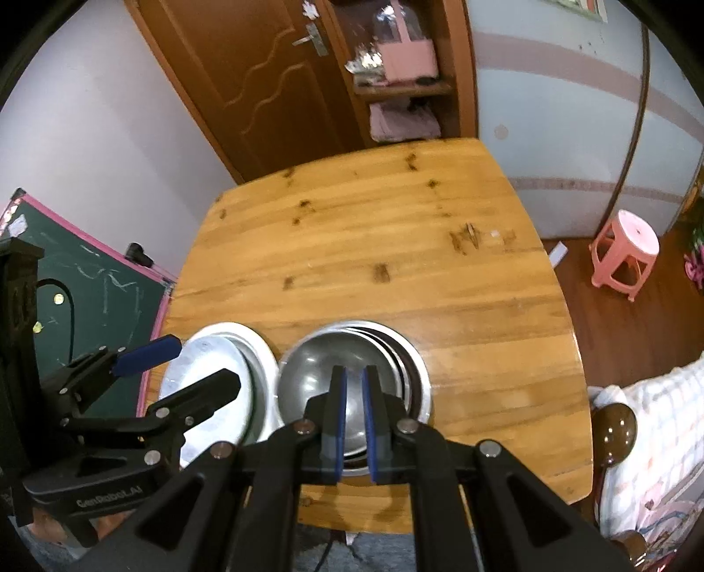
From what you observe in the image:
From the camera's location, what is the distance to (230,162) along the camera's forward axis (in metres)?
1.393

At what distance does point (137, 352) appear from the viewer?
0.144m

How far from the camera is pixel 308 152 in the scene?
54.47 inches

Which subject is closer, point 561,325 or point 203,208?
point 561,325

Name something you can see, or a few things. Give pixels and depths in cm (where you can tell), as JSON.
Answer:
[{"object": "wooden table", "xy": [396, 273], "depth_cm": 34.8}, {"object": "pink stool", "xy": [625, 247]}, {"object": "green chalkboard", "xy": [88, 286]}]

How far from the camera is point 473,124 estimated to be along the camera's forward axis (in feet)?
2.008

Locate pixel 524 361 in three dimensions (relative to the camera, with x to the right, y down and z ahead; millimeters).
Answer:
(189, 65, 248)

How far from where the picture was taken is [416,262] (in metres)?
0.349

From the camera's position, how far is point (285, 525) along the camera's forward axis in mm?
42

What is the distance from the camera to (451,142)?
18.65 inches

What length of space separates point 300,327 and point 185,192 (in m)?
1.237

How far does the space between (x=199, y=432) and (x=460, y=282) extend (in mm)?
396

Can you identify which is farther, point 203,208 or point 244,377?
point 203,208

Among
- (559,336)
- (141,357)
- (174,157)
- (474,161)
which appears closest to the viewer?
(141,357)

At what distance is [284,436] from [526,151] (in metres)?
1.015

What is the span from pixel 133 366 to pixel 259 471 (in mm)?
155

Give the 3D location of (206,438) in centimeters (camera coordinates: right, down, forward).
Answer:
(-19.3, 17.9, 28.3)

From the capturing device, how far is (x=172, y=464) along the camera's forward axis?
6.7 cm
